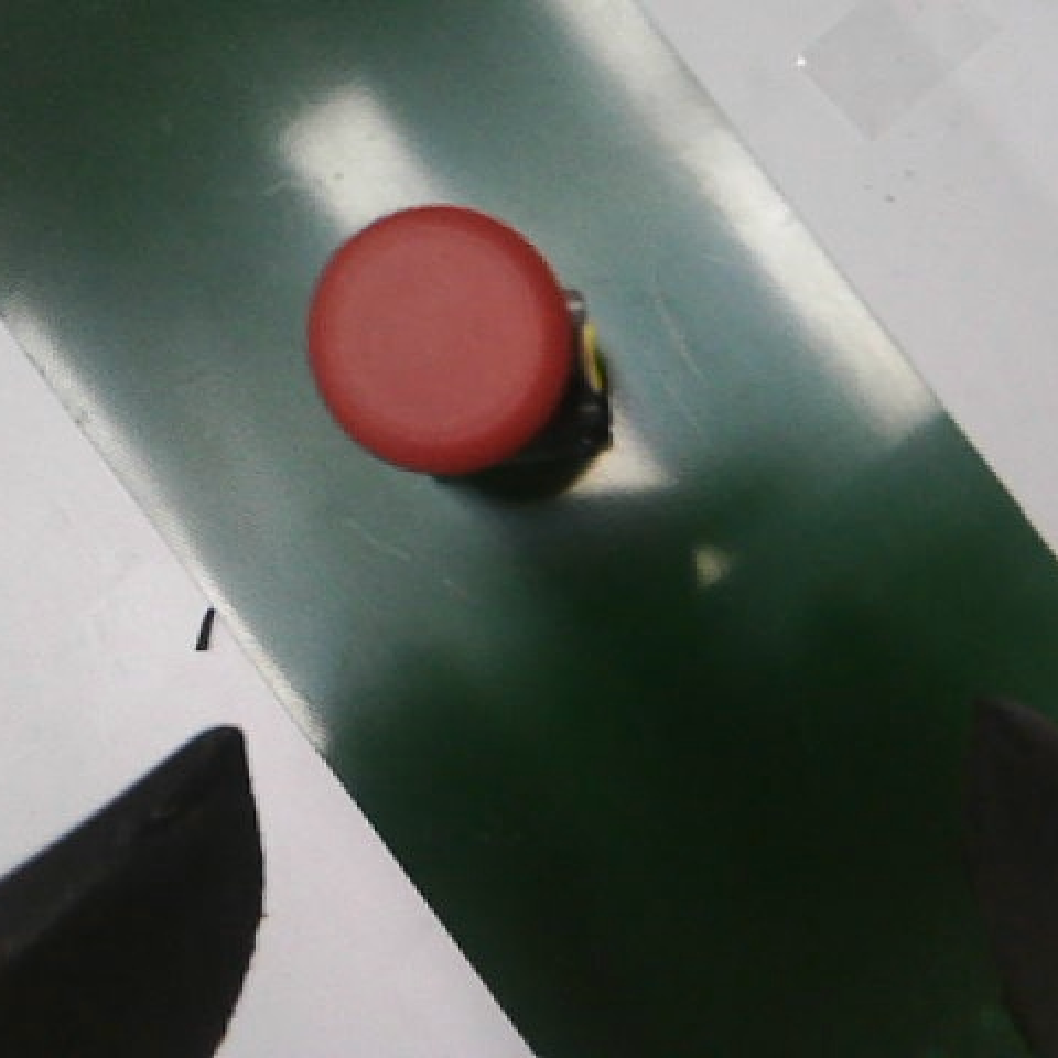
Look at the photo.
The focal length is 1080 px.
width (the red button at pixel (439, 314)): 1.2in
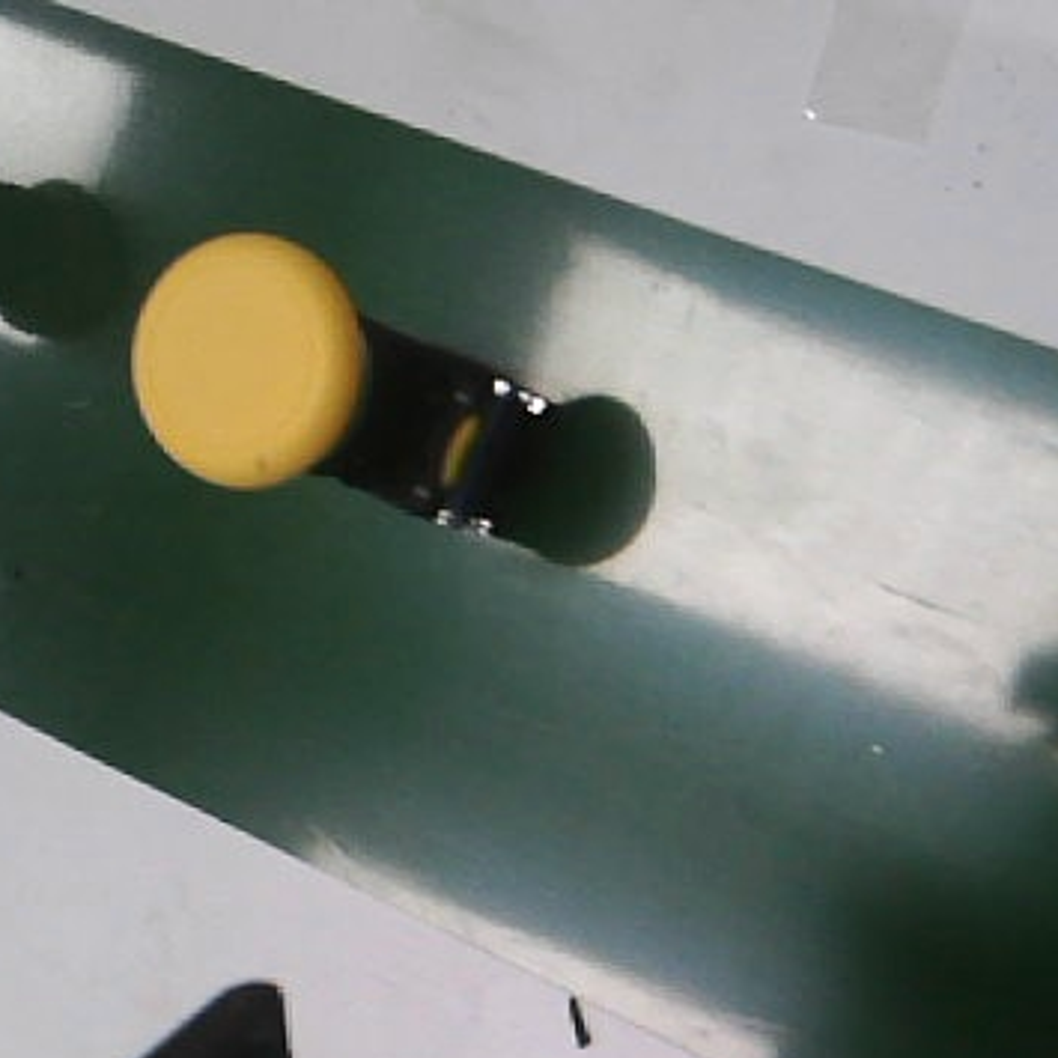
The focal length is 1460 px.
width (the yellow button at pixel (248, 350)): 1.4in
